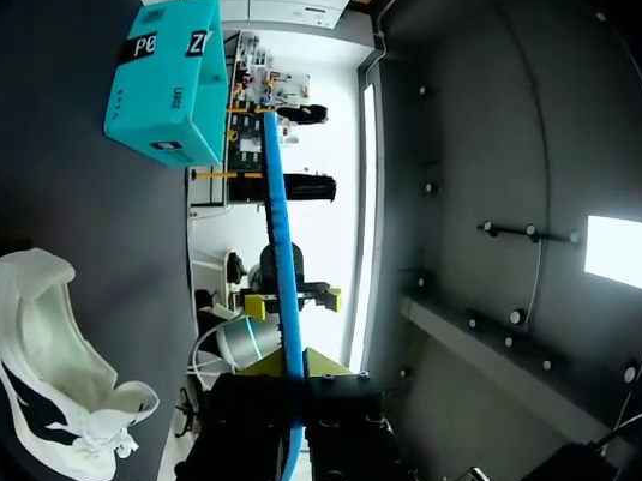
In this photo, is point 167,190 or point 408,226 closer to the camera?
point 167,190

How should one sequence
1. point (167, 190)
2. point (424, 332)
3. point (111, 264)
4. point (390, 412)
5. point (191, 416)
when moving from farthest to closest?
point (390, 412) → point (424, 332) → point (191, 416) → point (167, 190) → point (111, 264)

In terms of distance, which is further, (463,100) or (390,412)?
(390,412)

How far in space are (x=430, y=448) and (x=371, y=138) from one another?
444.4 centimetres

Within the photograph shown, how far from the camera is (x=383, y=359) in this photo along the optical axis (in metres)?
3.543

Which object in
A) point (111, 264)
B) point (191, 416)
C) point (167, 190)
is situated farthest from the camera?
point (191, 416)

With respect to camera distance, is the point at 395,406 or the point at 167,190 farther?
the point at 395,406

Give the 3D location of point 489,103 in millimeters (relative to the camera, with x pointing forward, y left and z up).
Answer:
(2008, -1855, 1495)

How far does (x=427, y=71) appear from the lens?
2859mm

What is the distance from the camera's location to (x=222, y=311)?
210.6 centimetres

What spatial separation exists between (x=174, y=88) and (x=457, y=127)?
319.8cm

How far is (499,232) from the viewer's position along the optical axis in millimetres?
2049

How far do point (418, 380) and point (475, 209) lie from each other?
2.529m

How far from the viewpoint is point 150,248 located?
0.507 meters

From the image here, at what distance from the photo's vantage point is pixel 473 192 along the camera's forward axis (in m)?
2.456

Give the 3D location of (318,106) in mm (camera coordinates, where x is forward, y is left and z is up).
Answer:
(2518, 1, 1481)

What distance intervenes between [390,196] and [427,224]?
0.668 metres

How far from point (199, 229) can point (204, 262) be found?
461 mm

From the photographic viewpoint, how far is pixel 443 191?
296.7cm

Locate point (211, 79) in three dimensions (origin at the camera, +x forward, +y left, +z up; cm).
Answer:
(59.9, 31.4, 49.1)

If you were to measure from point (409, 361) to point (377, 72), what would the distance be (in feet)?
14.303

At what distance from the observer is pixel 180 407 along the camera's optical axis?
2.163m

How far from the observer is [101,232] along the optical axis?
0.288 meters
